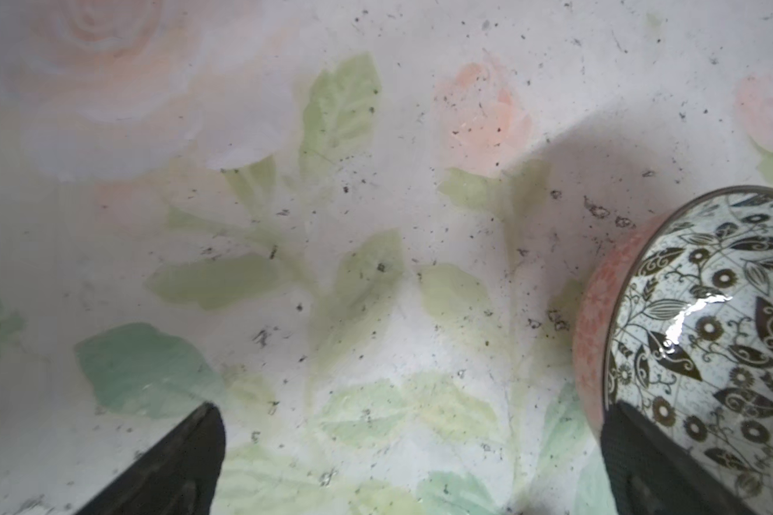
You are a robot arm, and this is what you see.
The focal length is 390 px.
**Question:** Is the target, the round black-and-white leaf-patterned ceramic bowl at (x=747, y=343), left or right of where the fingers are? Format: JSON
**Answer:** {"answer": "right"}

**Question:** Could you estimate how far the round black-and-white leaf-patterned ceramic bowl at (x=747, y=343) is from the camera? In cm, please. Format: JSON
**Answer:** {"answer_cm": 17.4}

